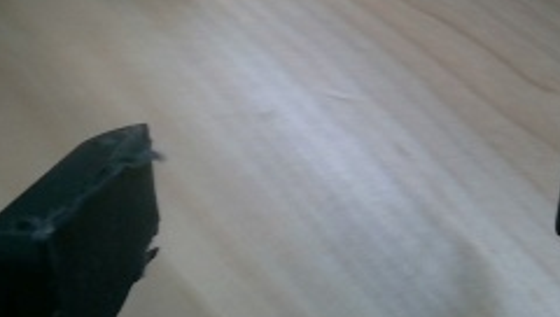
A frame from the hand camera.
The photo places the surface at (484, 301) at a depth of 12.9 cm.
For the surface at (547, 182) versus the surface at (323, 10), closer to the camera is the surface at (547, 182).
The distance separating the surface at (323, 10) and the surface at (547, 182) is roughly 9.0 cm.
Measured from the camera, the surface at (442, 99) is 15.3 cm away.
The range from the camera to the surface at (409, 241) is 13.7 cm.
